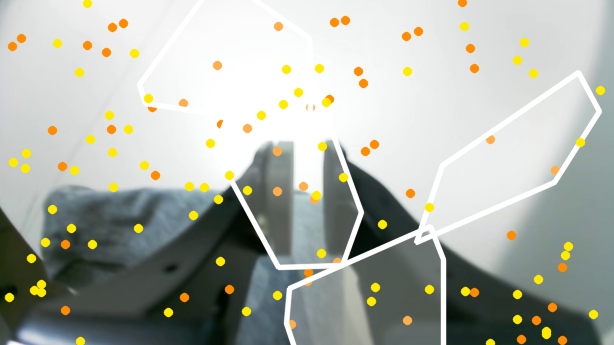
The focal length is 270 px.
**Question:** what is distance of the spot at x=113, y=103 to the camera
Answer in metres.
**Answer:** approximately 0.326 metres

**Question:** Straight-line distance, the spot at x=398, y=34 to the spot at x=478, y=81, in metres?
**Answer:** approximately 0.080 metres

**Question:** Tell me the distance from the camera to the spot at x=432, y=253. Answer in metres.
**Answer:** approximately 0.060 metres

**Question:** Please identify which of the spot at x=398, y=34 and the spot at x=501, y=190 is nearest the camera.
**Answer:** the spot at x=501, y=190

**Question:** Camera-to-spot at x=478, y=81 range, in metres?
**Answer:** approximately 0.224 metres

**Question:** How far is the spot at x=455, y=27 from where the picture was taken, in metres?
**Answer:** approximately 0.235 metres

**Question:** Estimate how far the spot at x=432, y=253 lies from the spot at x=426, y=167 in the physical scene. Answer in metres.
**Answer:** approximately 0.180 metres

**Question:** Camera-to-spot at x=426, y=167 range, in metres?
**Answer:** approximately 0.224 metres

